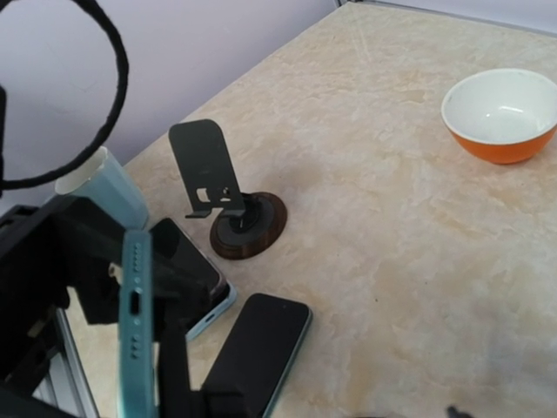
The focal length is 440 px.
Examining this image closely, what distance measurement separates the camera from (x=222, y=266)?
47.4 centimetres

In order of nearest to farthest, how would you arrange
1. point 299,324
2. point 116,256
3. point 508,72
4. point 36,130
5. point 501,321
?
1. point 116,256
2. point 501,321
3. point 299,324
4. point 508,72
5. point 36,130

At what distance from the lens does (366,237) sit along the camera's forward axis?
1.385ft

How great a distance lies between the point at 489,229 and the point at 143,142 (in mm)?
602

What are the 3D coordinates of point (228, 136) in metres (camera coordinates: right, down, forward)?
(-0.067, -0.107, 0.647)

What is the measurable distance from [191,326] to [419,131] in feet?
1.071

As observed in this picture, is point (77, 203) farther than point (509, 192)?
No

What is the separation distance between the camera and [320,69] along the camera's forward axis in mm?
676

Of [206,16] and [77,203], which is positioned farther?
[206,16]

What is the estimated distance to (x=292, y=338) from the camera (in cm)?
36.8

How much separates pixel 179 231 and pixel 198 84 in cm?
37.9

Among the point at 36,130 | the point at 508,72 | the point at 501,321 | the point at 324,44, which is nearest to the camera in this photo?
the point at 501,321

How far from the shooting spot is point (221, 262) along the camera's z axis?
478 mm

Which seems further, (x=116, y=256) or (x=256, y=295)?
(x=256, y=295)

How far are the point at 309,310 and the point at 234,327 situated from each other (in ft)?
0.240

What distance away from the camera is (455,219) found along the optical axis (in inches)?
15.53

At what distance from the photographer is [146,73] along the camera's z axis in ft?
2.372

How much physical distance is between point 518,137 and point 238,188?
28.6cm

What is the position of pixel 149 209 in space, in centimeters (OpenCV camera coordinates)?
(-17.3, 0.0, 60.1)

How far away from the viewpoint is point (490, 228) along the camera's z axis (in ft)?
1.219

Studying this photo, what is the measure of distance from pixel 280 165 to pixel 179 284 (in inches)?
14.88

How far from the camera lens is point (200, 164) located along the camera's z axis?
0.435 meters

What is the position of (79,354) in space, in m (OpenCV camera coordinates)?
(-0.221, 0.165, 0.467)
